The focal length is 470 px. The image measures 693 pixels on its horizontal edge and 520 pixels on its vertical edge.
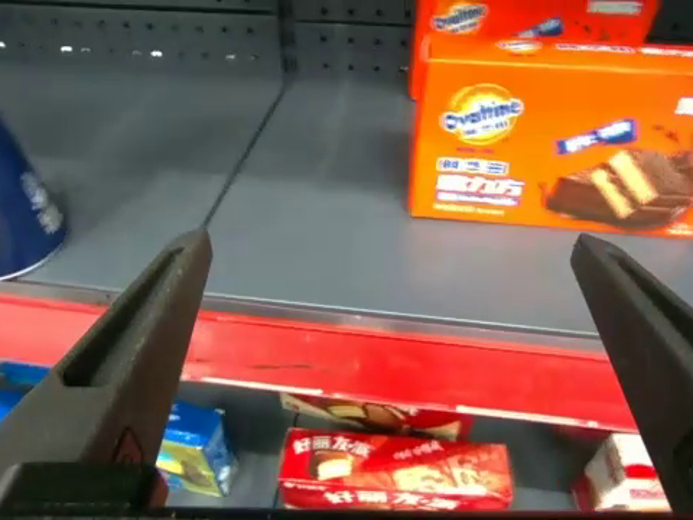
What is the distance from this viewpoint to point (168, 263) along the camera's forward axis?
107 mm

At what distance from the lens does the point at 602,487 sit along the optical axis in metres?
0.484

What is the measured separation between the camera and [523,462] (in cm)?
57.8

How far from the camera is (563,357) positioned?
0.231 metres

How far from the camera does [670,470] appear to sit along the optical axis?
0.270 ft

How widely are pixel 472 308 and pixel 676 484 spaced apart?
172 mm

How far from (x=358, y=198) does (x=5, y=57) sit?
436 mm

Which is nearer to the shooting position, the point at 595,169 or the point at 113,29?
the point at 595,169

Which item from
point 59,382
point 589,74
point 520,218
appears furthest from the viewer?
point 520,218

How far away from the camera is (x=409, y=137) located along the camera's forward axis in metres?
0.381

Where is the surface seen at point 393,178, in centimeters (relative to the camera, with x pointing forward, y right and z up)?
(34.1, 3.4, 5.9)

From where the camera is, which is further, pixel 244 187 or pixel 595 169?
pixel 244 187

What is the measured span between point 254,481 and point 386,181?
0.429 m

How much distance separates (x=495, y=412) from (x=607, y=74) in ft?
0.592

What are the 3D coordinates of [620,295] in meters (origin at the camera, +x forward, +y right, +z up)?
(0.099, 0.059, -0.008)

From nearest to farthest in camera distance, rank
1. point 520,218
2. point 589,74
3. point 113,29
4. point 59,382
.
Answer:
1. point 59,382
2. point 589,74
3. point 520,218
4. point 113,29

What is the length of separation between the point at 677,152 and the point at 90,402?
29.2cm

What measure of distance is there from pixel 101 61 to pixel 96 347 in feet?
1.639

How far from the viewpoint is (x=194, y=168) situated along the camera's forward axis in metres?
0.353

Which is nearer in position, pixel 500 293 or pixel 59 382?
pixel 59 382

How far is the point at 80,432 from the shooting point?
2.69 inches

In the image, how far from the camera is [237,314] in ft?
0.838

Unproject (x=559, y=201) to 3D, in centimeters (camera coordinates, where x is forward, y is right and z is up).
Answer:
(28.1, 12.9, 3.5)
